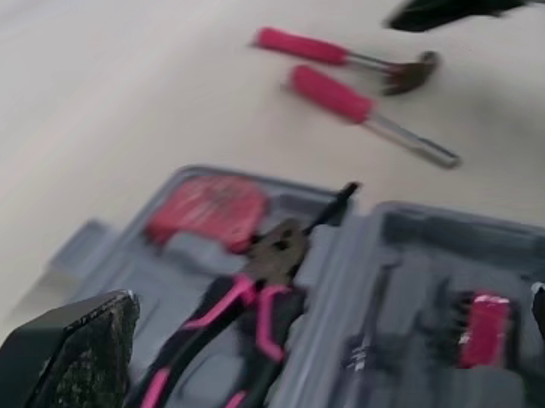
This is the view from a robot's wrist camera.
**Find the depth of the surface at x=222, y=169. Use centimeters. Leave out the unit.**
37.1

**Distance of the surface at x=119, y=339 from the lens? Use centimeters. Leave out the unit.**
9.3

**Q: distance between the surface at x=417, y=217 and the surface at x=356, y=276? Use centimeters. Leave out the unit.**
5.9

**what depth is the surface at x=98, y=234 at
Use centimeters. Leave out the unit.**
32.3

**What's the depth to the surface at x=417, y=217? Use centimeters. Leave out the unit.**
33.3

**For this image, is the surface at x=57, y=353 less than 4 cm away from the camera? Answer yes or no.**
No.

